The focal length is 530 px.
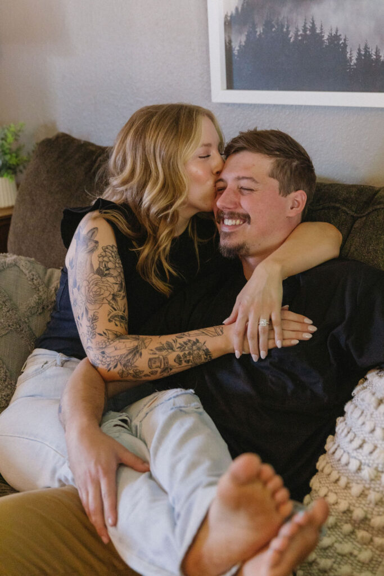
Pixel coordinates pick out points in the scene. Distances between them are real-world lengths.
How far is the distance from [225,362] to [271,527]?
1.81 feet

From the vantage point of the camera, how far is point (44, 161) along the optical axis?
7.03 ft

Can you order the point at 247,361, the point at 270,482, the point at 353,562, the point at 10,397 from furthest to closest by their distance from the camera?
the point at 10,397 > the point at 247,361 > the point at 353,562 > the point at 270,482

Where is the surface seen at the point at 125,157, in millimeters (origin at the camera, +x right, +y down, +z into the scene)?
(-205, -400, 1628)

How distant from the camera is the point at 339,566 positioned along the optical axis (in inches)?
43.1

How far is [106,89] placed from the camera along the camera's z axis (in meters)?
2.35

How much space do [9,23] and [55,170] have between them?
3.25ft

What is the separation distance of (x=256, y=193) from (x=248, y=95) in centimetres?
59

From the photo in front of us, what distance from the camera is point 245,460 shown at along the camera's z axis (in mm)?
866

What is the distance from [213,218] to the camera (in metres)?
1.75

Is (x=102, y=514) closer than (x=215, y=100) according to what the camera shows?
Yes

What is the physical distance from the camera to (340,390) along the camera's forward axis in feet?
4.24

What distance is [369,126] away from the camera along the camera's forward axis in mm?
1733

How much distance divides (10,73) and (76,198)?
1.09 m

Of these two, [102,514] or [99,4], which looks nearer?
[102,514]

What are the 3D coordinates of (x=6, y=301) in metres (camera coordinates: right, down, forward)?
(-0.59, 0.04, 1.70)

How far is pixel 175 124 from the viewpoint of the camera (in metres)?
1.54

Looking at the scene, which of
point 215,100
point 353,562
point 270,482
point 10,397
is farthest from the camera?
point 215,100

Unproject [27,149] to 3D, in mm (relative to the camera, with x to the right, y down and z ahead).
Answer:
(-846, -712, 2725)

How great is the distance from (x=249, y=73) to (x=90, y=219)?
86cm

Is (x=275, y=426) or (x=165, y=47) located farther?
(x=165, y=47)

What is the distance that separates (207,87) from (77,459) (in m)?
1.49

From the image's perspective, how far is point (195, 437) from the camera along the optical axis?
3.80 feet
